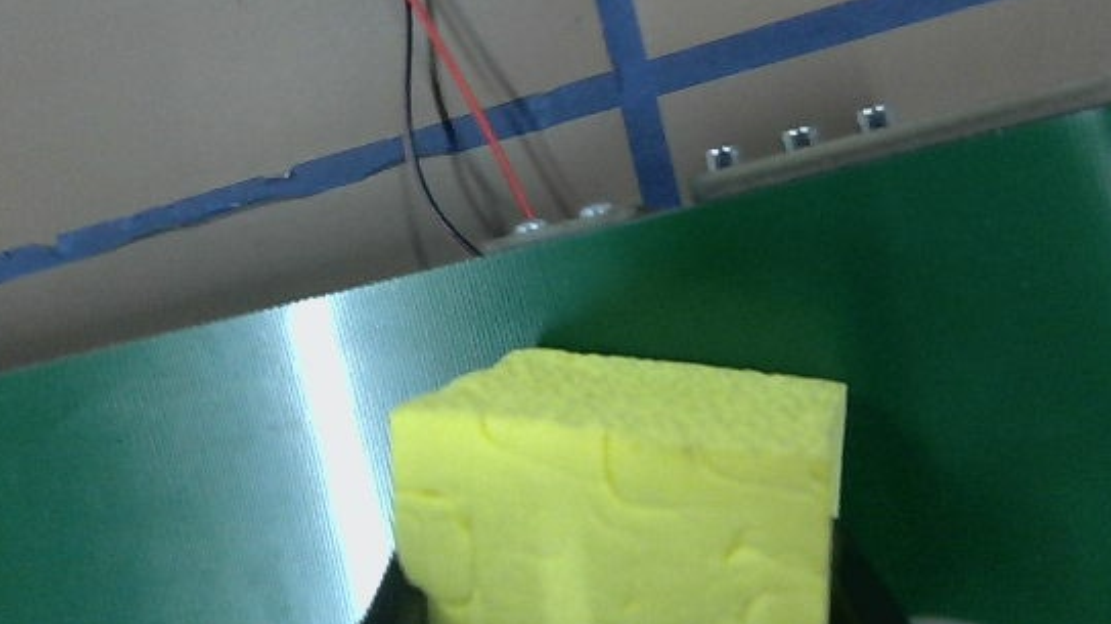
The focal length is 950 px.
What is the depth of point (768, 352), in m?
0.174
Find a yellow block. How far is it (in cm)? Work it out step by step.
Position in the image: (616, 518)
Edge pixels: (397, 533), (829, 533)
Size in pixels = 829 - 397 = 432 px
Physical size ≈ 6.0 cm
Distance = focal length · physical size / size in pixels = 950 · 6.0 / 432 = 13.2 cm
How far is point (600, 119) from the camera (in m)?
0.255
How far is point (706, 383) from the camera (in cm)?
16.2
